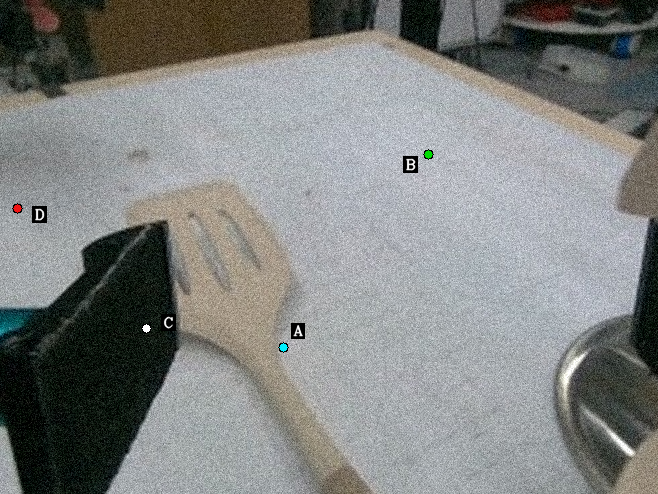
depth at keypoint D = 0.420 metres
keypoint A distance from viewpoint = 0.300 metres
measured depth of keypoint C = 0.086 metres
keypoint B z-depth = 0.470 metres
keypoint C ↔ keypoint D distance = 0.389 metres
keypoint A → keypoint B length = 0.236 metres
